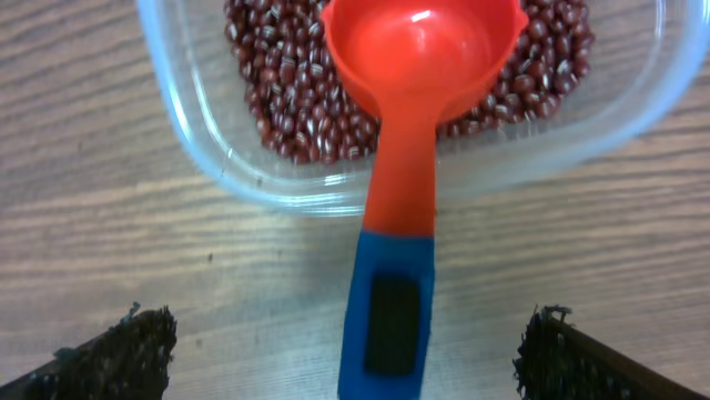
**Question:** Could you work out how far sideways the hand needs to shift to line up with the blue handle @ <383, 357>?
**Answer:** Right: 0.008 meters.

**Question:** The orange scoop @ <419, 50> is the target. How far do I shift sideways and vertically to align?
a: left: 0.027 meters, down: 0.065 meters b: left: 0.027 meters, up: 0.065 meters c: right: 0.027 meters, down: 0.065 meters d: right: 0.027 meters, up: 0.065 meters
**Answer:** d

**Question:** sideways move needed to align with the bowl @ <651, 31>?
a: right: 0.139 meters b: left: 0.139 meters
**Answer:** a

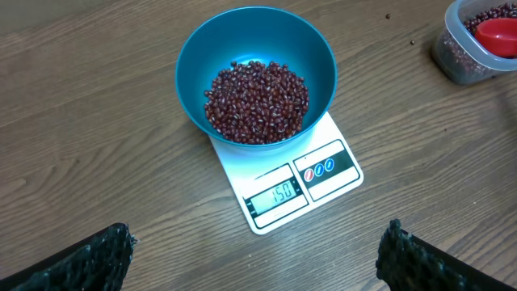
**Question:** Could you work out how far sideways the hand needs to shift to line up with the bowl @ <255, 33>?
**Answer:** Left: 0.005 meters.

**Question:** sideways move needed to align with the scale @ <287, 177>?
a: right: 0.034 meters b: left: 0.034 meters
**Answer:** a

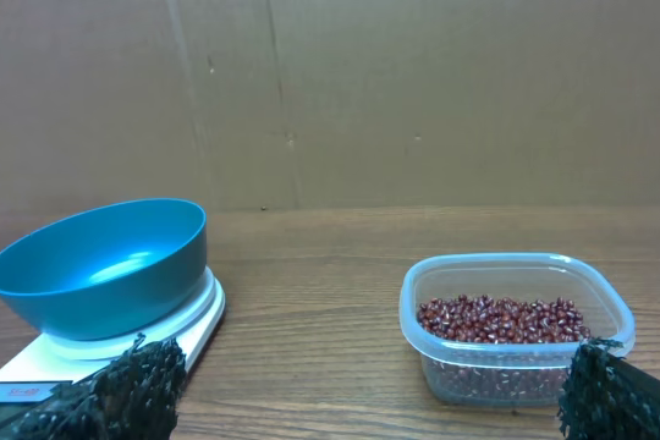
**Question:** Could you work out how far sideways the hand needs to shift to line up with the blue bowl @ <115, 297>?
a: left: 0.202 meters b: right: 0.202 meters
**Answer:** a

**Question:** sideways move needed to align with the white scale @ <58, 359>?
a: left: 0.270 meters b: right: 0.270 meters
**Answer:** a

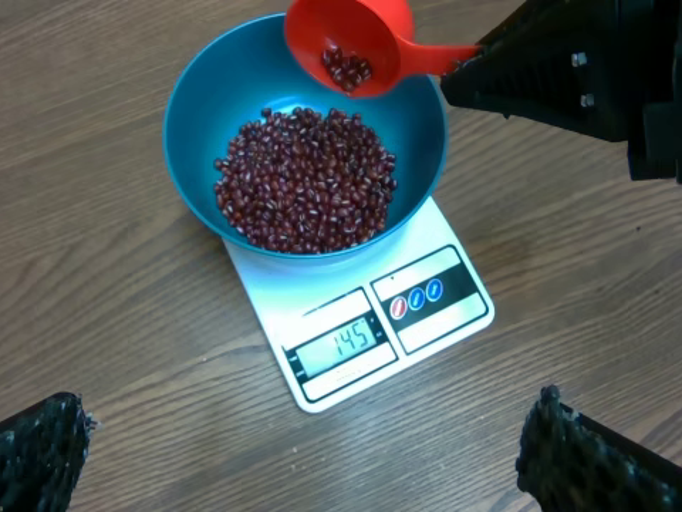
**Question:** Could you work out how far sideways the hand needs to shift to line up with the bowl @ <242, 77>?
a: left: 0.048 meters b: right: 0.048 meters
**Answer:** a

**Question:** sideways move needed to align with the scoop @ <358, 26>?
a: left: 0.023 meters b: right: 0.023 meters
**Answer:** b

